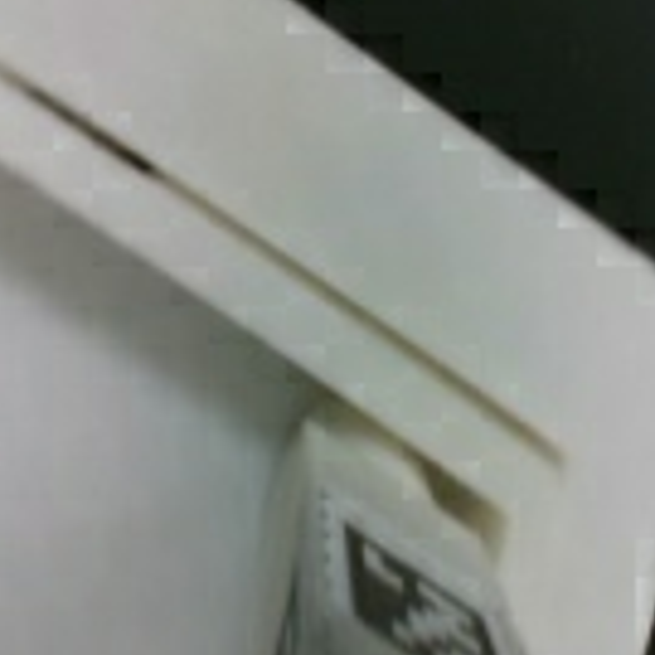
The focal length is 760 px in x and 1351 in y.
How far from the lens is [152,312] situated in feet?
0.470

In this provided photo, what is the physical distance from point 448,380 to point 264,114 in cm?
3.7

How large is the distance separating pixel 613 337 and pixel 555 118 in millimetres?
36

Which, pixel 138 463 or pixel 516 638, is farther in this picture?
pixel 138 463

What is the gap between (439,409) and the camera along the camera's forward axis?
12.1 cm

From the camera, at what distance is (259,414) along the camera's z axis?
0.477ft

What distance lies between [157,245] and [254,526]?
4.3 cm

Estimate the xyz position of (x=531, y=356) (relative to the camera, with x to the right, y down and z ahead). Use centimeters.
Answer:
(3.3, 0.3, 12.1)

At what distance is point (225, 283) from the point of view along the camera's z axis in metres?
0.118

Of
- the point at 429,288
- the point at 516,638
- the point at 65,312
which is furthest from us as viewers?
the point at 65,312

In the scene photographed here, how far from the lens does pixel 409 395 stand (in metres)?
0.120

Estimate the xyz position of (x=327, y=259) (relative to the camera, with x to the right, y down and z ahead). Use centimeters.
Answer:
(0.0, -0.6, 11.9)

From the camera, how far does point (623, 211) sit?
150mm

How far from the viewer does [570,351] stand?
121 millimetres

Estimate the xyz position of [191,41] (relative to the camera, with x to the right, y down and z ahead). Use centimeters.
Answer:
(-2.0, -2.4, 11.5)

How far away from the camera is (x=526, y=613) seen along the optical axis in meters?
0.125

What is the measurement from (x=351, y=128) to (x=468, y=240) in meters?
0.021

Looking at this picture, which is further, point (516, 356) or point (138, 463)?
point (138, 463)

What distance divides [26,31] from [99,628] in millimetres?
65

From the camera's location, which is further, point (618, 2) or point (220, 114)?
point (618, 2)

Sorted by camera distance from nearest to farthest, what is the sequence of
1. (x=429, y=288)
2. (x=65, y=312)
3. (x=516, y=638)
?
(x=516, y=638), (x=429, y=288), (x=65, y=312)

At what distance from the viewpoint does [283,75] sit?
0.381ft

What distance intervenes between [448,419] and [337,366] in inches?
0.73
